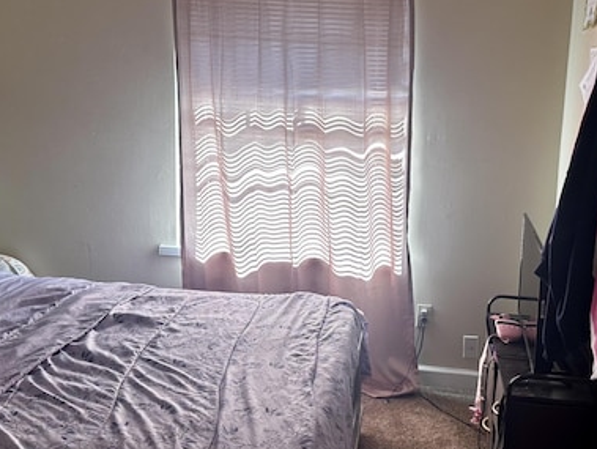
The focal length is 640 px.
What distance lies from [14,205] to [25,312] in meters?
1.10

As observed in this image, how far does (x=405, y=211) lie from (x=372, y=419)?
968 mm

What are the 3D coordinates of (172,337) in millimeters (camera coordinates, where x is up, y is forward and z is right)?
(-385, 2267, -425)

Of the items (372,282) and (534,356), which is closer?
(534,356)

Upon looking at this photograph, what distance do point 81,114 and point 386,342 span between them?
6.17 ft

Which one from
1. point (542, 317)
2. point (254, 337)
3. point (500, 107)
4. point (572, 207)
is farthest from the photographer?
point (500, 107)

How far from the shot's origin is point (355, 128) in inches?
118

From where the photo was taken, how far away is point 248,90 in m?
3.05

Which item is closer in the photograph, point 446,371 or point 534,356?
point 534,356

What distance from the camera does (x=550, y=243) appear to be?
1.51m

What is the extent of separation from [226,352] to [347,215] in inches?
45.0

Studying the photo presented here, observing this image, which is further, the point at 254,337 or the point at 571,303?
the point at 254,337

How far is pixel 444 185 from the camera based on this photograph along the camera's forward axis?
9.90 ft

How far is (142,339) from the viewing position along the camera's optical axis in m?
2.26

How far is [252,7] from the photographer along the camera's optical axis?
2.96 metres

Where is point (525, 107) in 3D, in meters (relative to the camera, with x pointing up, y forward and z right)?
(0.54, 2.86, 1.05)

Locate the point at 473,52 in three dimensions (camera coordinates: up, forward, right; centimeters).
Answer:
(80, 287, 81)

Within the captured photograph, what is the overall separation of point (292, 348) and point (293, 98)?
133cm

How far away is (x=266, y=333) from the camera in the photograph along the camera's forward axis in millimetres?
2285

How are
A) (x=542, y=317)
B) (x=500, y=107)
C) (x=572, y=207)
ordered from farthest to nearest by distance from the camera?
(x=500, y=107), (x=542, y=317), (x=572, y=207)

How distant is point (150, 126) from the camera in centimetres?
321

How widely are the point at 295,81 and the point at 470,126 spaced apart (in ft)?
2.80

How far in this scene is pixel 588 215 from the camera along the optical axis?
1.42 metres
